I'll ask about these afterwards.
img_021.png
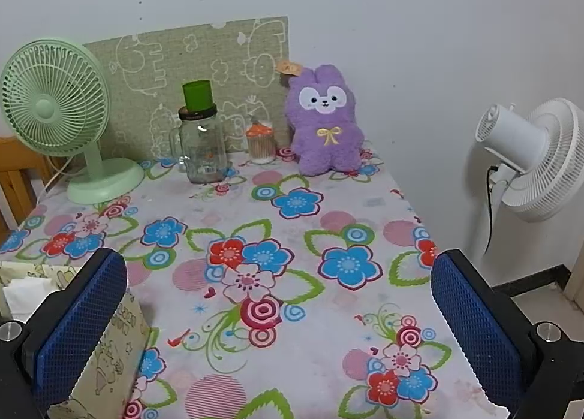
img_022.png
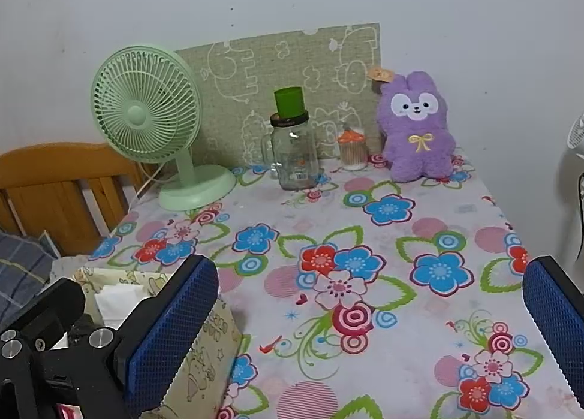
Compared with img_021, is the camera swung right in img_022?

no

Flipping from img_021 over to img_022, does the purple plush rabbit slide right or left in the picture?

right

